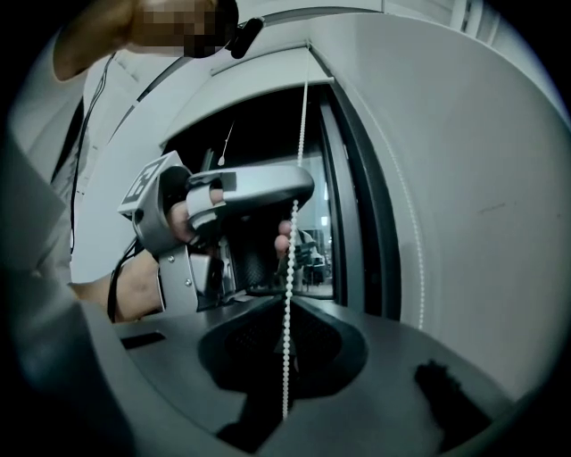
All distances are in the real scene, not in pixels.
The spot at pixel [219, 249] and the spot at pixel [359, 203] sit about 25 centimeters from each other.
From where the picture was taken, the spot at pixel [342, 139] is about 28 centimeters away.
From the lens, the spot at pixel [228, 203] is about 9 centimeters away.
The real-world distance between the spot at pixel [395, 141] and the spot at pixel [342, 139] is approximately 16 centimeters.
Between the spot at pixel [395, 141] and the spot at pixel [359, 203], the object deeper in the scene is the spot at pixel [359, 203].
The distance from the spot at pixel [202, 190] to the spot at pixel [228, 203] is 3 centimeters.
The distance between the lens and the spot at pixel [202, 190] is 10 centimeters.
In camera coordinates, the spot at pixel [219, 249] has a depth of 14 centimeters.
